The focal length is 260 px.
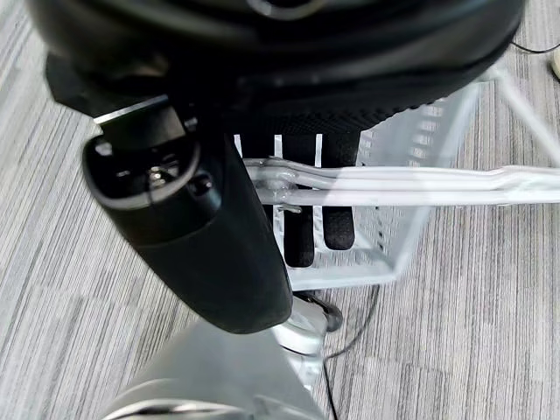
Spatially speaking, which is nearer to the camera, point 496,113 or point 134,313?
point 134,313

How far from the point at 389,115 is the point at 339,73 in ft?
0.077

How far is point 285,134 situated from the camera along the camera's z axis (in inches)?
2.90

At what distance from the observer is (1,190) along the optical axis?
2.146 feet

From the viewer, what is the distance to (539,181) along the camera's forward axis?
0.120 metres

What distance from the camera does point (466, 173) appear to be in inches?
4.30

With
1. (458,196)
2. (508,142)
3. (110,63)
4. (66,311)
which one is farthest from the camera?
(508,142)

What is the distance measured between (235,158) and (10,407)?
85.4 cm

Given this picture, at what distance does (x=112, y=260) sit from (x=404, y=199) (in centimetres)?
68.7

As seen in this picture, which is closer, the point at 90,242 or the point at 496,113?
the point at 90,242

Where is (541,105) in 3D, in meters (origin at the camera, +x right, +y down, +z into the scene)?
(0.774, -0.331, 0.773)

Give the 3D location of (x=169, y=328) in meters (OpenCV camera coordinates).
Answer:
(-0.246, 0.248, 0.586)

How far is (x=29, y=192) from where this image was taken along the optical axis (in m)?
0.653

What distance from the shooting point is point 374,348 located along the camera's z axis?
0.599 metres

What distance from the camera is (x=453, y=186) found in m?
0.105

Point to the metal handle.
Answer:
(410, 185)

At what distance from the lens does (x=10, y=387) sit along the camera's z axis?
0.549 metres

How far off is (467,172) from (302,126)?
0.084 m
